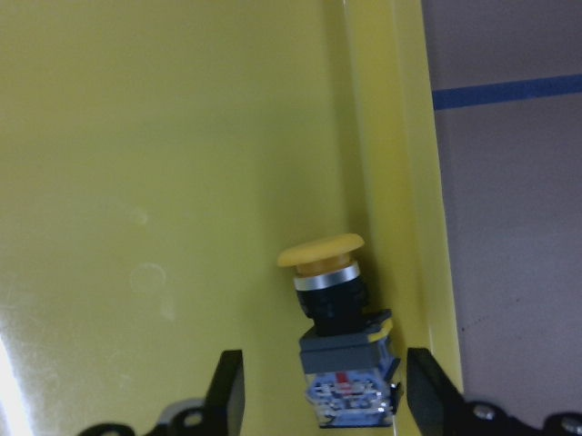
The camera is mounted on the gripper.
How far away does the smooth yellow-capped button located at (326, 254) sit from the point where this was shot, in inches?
7.0
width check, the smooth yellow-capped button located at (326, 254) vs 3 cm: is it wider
No.
